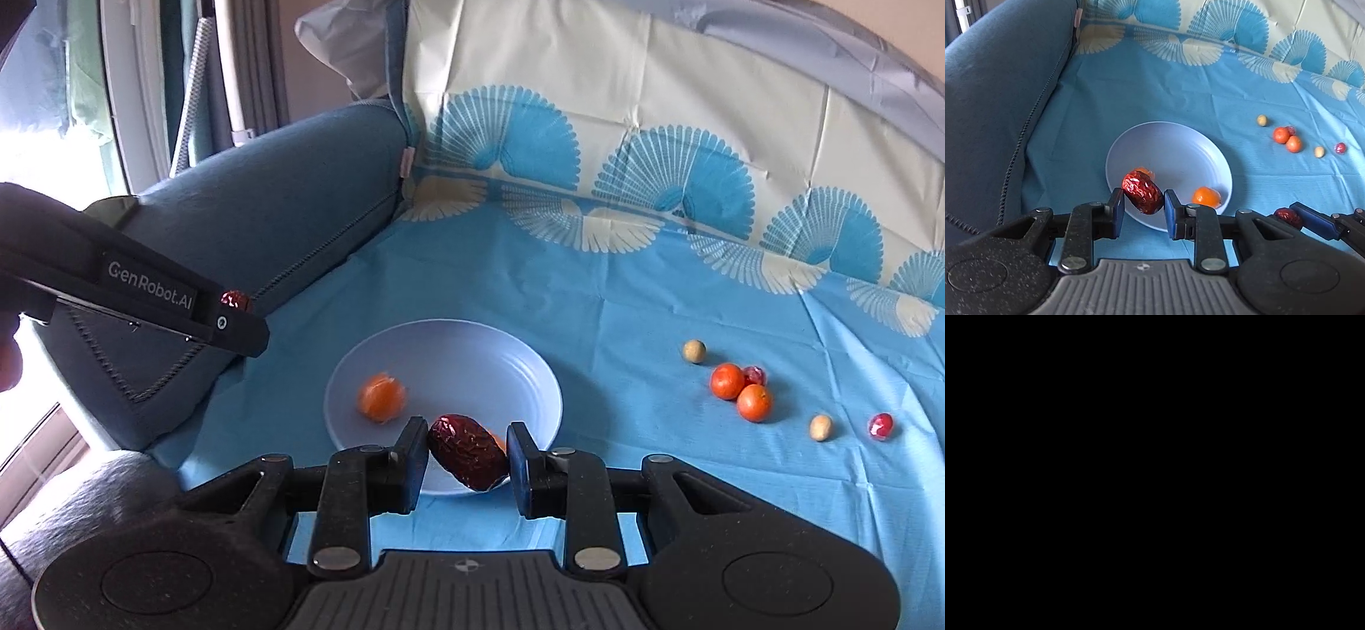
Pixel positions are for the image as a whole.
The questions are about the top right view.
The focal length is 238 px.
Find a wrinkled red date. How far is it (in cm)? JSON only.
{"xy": [1142, 191], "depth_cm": 14.3}
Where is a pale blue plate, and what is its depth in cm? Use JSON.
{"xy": [1184, 147], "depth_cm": 40.3}
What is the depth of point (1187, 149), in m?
0.401
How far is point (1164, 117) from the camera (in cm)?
45.8
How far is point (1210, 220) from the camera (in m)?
0.089
